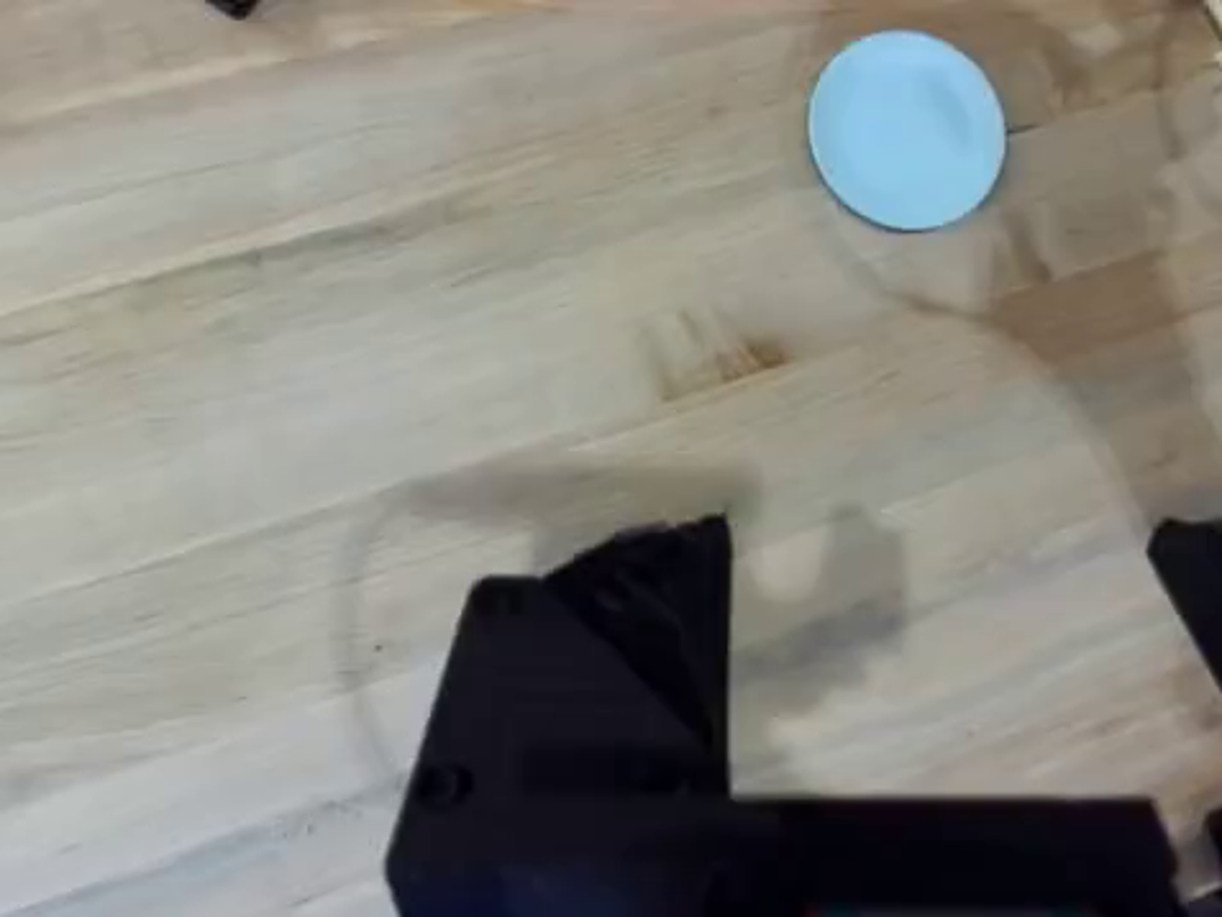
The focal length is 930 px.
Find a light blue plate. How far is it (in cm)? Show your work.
Location: (905, 116)
Edges: (810, 130), (1005, 130)
Size in pixels = 1005 - 810 = 195 px
Actual size ~ 11.4 cm
Distance from the camera = focal length * actual size / size in pixels = 930 * 11.4 / 195 = 54.4 cm
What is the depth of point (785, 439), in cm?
51.1
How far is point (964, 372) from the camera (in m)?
0.53
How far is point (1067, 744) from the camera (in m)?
0.52
